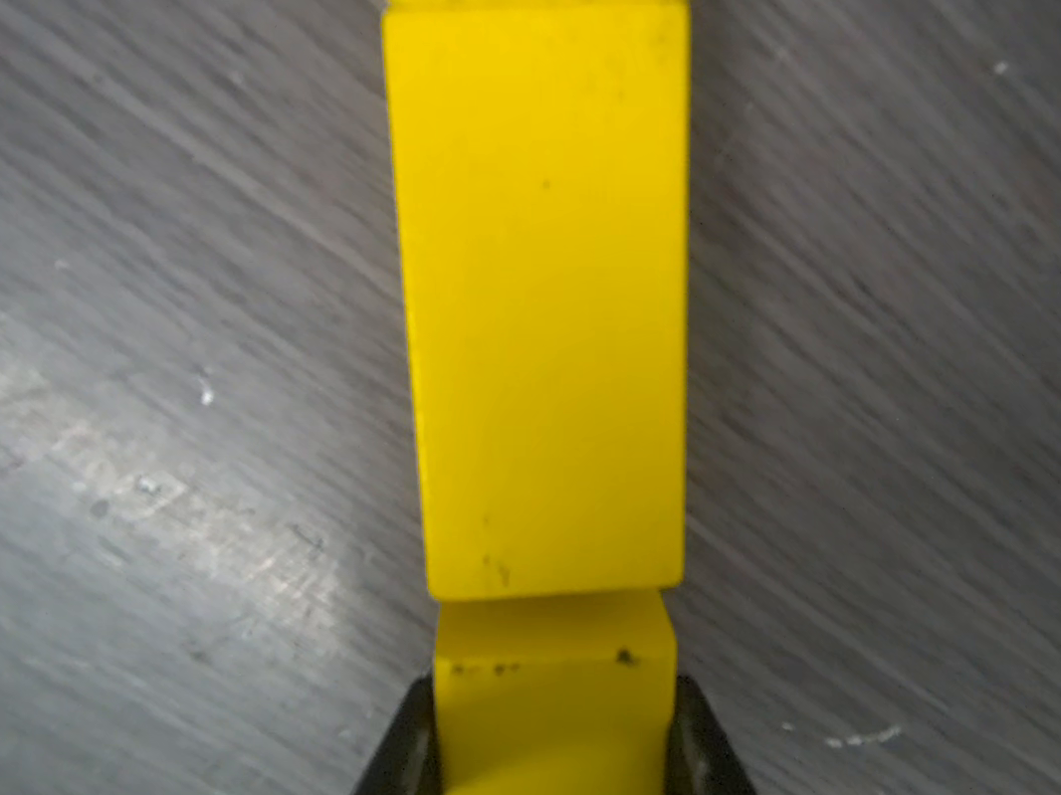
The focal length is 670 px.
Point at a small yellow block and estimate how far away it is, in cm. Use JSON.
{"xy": [555, 760], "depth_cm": 8.1}
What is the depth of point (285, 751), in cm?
9.7
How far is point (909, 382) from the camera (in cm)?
9.0
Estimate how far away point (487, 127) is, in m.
0.066
